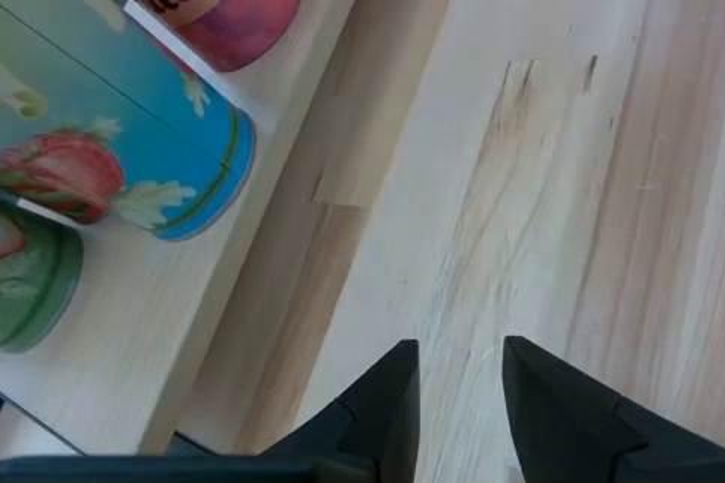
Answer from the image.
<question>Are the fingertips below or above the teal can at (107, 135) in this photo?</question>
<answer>below</answer>
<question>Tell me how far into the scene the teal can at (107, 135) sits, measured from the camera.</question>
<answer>about 15.6 centimeters</answer>
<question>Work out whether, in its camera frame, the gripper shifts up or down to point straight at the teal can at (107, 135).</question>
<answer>up</answer>
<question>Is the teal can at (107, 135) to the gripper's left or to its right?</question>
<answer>left</answer>
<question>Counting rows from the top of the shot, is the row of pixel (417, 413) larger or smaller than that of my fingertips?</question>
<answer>larger</answer>
